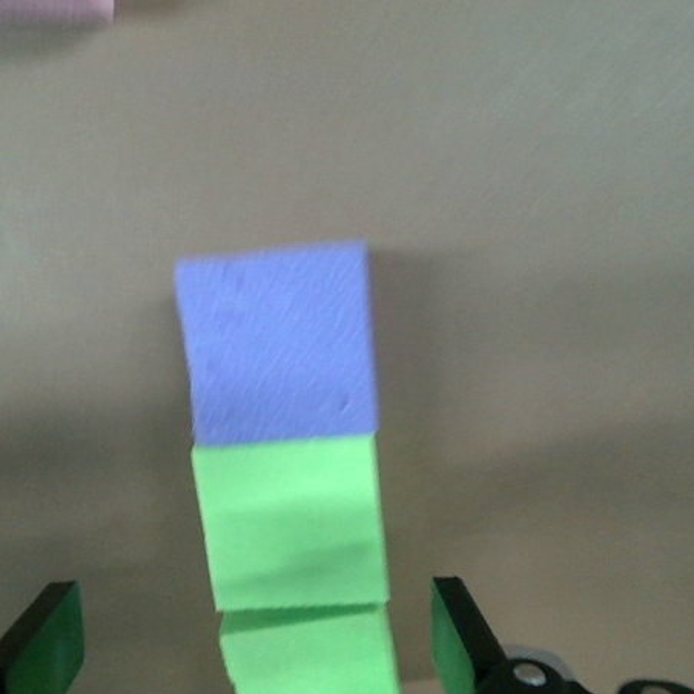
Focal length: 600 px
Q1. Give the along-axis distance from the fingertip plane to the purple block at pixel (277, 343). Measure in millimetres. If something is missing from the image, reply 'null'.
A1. 31 millimetres

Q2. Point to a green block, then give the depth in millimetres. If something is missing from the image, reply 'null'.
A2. (289, 522), 203 millimetres

